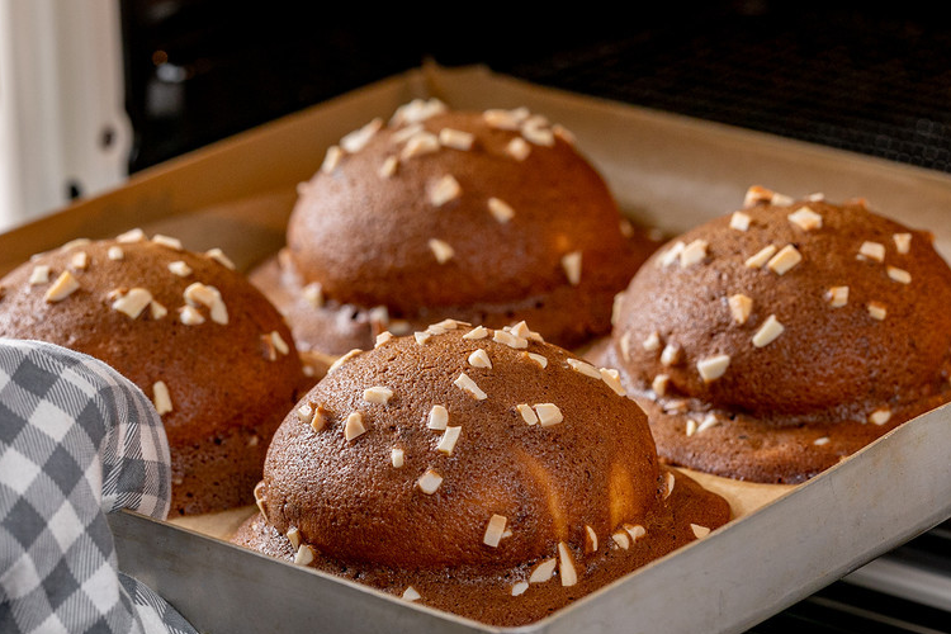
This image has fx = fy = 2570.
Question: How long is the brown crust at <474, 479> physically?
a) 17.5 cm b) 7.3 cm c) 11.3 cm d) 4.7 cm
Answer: c)

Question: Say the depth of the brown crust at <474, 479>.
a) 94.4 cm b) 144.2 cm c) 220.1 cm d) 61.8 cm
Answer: d)

